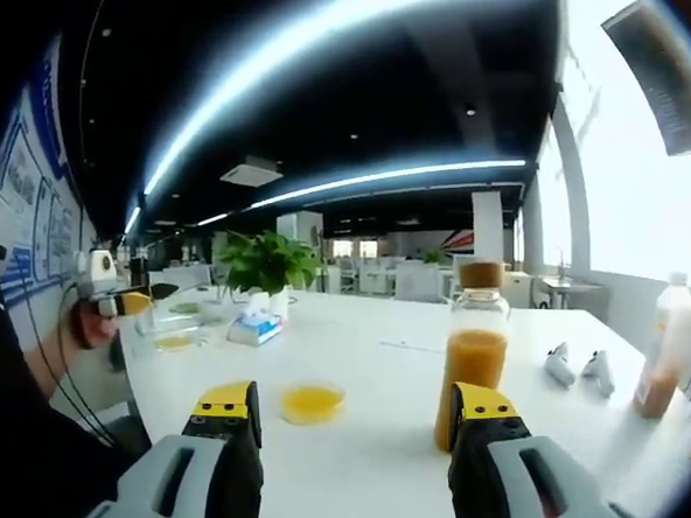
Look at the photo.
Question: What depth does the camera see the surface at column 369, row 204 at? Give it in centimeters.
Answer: 538.4 cm or so.

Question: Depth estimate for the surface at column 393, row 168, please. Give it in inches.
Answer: Maybe 165.6 in.

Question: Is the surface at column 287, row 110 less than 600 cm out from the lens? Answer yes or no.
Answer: yes

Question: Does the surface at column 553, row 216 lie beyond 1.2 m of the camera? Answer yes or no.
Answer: yes

